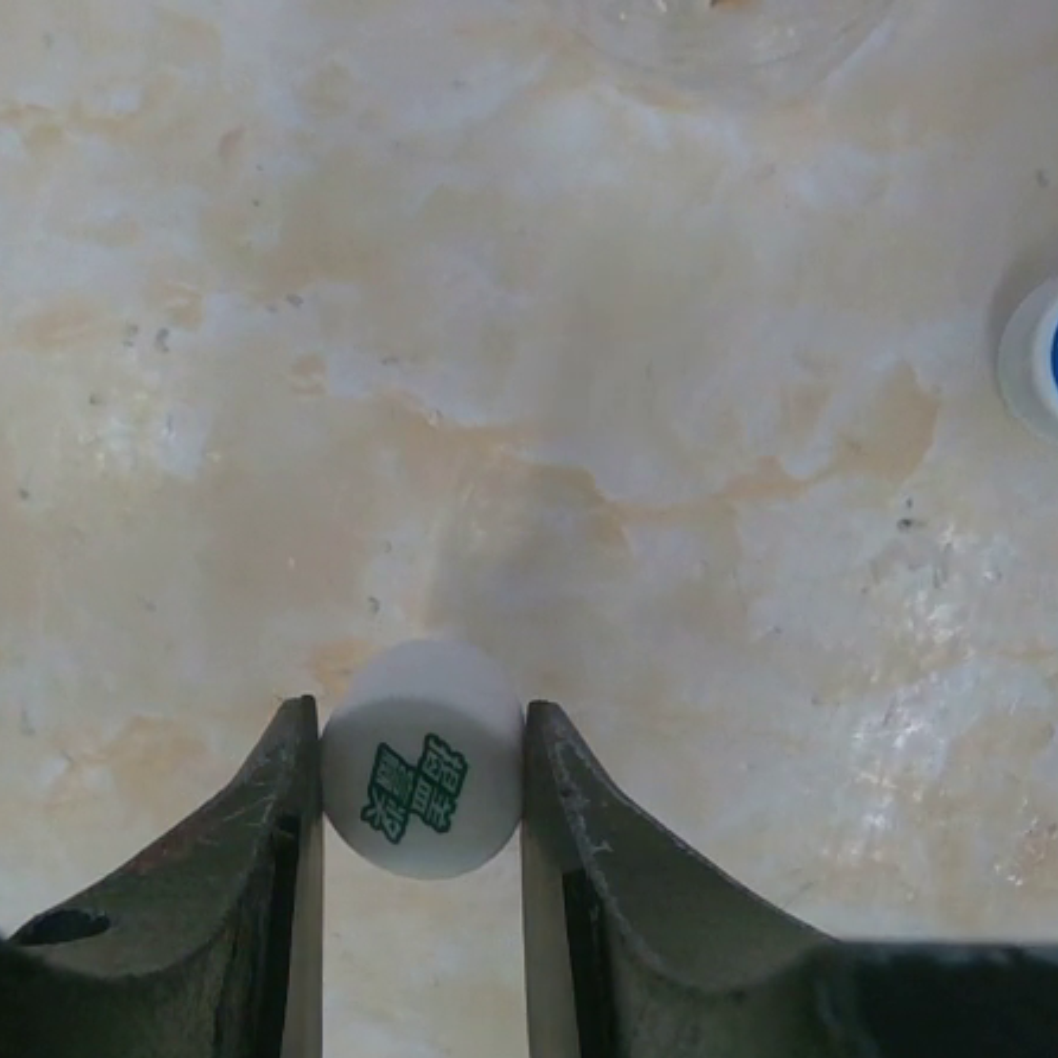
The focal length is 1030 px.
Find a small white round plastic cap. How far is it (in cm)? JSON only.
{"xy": [423, 788], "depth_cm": 13.3}
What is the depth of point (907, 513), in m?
0.182
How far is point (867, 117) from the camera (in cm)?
17.4
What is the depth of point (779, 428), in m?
0.184
